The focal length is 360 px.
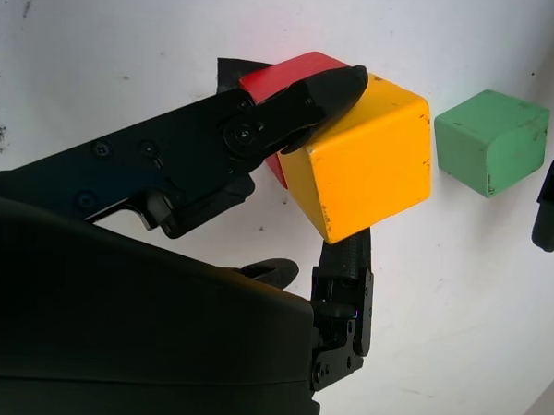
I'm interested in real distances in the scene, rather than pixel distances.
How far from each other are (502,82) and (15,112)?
30.5 cm

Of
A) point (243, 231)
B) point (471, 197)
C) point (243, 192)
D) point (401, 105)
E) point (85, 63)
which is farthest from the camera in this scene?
point (471, 197)

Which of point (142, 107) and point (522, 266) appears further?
point (522, 266)

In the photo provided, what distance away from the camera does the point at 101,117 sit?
0.603ft

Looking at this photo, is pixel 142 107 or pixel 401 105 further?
pixel 142 107

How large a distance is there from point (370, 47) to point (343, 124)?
0.365 ft

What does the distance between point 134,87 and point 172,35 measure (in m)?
0.031

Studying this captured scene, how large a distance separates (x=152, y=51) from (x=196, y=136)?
4.53 inches

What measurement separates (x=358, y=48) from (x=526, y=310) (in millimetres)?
468

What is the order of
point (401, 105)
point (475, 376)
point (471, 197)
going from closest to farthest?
point (401, 105), point (471, 197), point (475, 376)

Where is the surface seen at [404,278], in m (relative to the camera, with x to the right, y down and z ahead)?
(0.124, 0.070, 0.349)

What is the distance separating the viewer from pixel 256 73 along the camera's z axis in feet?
0.633

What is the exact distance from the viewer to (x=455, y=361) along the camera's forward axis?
0.493 meters

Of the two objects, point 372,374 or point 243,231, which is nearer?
point 243,231

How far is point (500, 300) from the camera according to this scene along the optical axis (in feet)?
1.458

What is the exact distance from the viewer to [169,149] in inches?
3.24

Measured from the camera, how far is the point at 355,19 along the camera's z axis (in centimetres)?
20.1

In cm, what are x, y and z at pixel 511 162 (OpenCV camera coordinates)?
(15.5, -3.0, 23.7)

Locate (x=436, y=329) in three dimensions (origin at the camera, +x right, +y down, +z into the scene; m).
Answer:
(0.190, 0.146, 0.425)

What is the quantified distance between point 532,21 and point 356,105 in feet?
0.658

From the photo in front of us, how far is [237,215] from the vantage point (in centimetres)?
24.4

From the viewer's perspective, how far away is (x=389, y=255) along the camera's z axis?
321 mm

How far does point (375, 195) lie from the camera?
141mm
